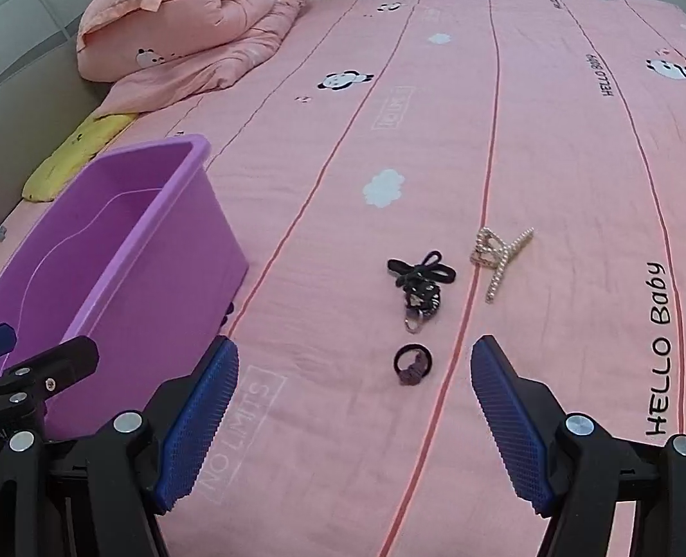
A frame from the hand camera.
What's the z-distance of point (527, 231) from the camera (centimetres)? 42.0 centimetres.
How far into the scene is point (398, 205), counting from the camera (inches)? 20.2 inches.
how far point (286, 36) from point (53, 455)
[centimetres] 136.4 centimetres.
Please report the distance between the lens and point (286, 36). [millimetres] 1131 millimetres.
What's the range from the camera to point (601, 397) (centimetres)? 29.7 centimetres.
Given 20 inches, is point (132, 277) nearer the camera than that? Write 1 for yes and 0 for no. 1
